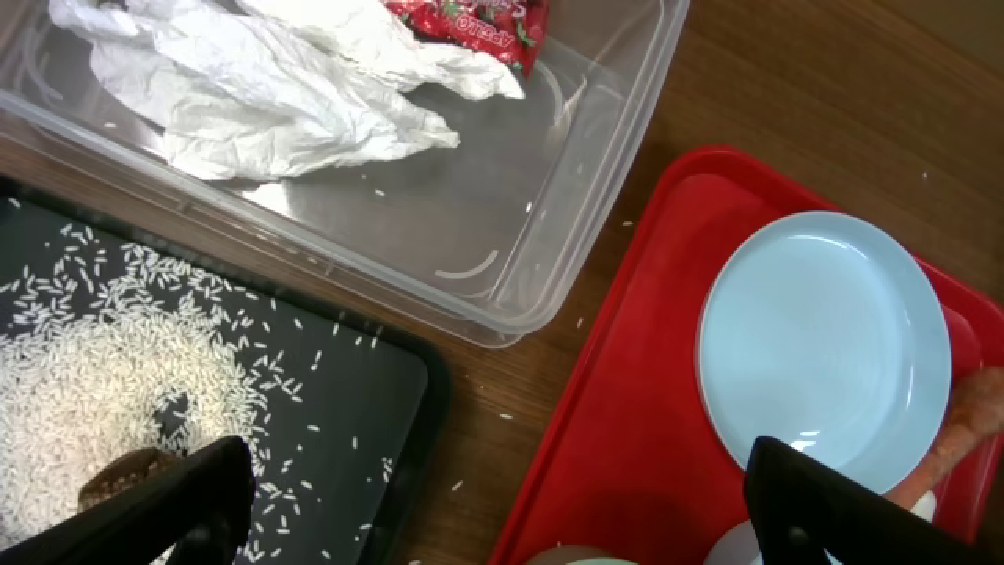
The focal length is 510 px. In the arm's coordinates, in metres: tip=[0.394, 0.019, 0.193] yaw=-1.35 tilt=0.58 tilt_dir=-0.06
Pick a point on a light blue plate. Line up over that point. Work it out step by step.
Light blue plate: at (824, 353)
Spot straight below the gripper: (437, 377)
Gap right in the image ≈ 0.256 m
Gap up in the image ≈ 0.013 m
Image right, in the arm's axes = (cos(yaw), sin(yaw)) = (cos(-1.35), sin(-1.35)) = (0.219, -0.976)
Image up, in the arm's axes = (-sin(yaw), cos(yaw)) = (0.976, 0.219)
Move = gap right × image right + gap up × image up = 0.256 × (0.219, -0.976) + 0.013 × (0.976, 0.219) = (0.069, -0.247) m
Goal = tip + move = (0.394, 0.019) + (0.069, -0.247) = (0.463, -0.228) m
Distance to move = √(0.069² + (-0.247)²) = 0.256 m
Lined up already (within 0.02 m)? 0.256 ≥ 0.02, so no
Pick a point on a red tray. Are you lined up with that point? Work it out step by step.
Red tray: at (632, 485)
Spot straight below the gripper: (437, 377)
Gap right in the image ≈ 0.119 m
Gap up in the image ≈ -0.066 m
Image right, in the arm's axes = (cos(yaw), sin(yaw)) = (cos(-1.35), sin(-1.35)) = (0.219, -0.976)
Image up, in the arm's axes = (-sin(yaw), cos(yaw)) = (0.976, 0.219)
Move = gap right × image right + gap up × image up = 0.119 × (0.219, -0.976) + (-0.066) × (0.976, 0.219) = (-0.038, -0.131) m
Goal = tip + move = (0.394, 0.019) + (-0.038, -0.131) = (0.356, -0.112) m
Distance to move = √((-0.038)² + (-0.131)²) = 0.136 m
Lined up (within 0.02 m)? 0.136 ≥ 0.02, so no
